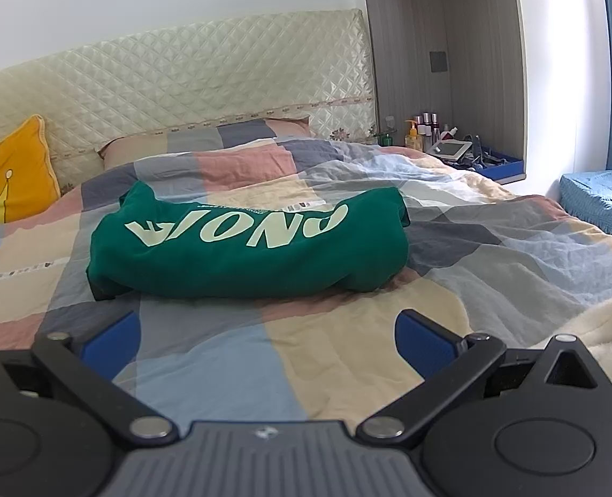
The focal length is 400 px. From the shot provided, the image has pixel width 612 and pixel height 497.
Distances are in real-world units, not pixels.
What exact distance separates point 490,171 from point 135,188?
1.105 metres

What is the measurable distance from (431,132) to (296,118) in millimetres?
559

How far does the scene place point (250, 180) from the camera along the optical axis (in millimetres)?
998

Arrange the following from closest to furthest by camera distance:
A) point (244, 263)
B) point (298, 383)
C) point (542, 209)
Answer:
1. point (298, 383)
2. point (244, 263)
3. point (542, 209)

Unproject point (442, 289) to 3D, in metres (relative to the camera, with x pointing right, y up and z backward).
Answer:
(0.179, -0.055, -0.500)

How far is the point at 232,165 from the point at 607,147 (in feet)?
5.458

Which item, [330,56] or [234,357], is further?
[330,56]

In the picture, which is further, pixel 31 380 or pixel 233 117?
pixel 233 117

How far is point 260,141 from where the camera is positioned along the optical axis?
1.116 metres

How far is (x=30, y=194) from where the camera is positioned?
3.274ft

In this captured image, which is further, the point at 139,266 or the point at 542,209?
the point at 542,209

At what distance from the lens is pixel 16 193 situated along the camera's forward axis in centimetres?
97.8

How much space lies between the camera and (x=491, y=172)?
1236 millimetres

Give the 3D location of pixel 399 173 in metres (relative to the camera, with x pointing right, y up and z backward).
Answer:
(0.242, 0.189, -0.993)

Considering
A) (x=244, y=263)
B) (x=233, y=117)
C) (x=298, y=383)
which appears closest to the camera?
(x=298, y=383)

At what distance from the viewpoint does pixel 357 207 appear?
0.555 m

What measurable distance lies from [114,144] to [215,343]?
0.988 m

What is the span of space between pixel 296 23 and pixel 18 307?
4.102ft

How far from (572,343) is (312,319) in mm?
419

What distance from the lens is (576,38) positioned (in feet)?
3.773

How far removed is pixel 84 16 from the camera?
42.42 inches

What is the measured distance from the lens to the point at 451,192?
80.8 cm

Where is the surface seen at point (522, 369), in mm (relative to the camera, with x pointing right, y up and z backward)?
(51, -29, -80)
